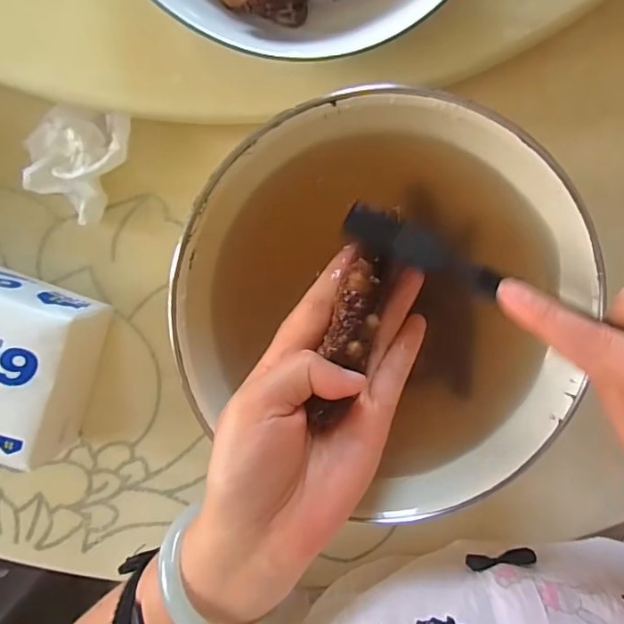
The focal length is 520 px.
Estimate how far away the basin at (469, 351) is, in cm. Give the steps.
Edge pixels: (386, 86), (388, 525)
Actual size ≈ 24.0 cm
Size in pixels = √((388 - 386)² + (525 - 86)²) = 439 px
Distance from the camera = focal length × actual size / size in pixels = 520 × 24.0 / 439 = 28.4 cm
